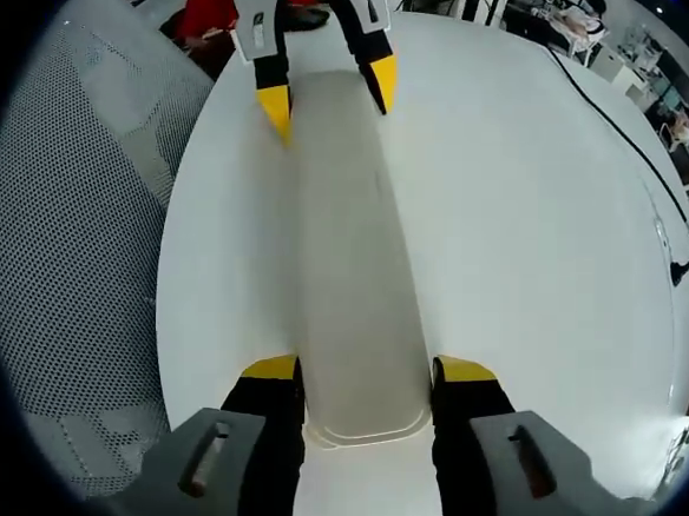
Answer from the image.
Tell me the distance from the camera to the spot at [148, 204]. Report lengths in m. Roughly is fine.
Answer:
0.16
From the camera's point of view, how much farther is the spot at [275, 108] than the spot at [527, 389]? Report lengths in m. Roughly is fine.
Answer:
0.03
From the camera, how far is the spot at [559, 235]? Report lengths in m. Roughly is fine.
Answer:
0.14
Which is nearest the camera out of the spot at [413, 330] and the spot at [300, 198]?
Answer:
spot at [413, 330]
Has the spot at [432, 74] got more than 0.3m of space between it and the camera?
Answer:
No
